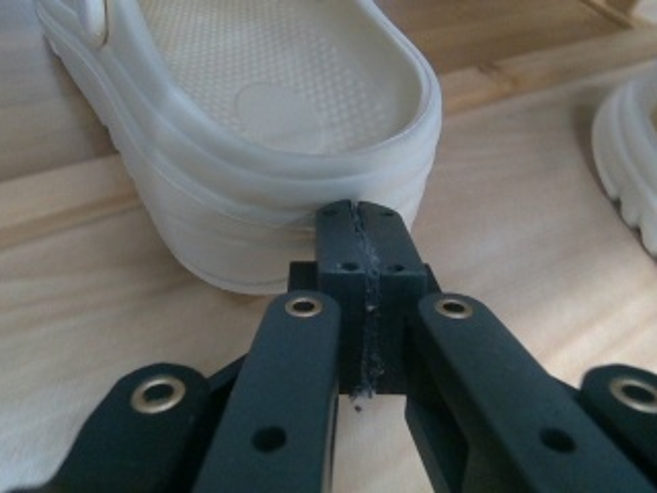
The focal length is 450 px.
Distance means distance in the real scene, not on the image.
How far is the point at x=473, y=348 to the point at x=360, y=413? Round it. It's about 7 cm.
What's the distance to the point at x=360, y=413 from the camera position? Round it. Depth: 13 cm.
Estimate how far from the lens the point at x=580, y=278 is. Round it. The camera is 17 cm from the point at x=580, y=278.
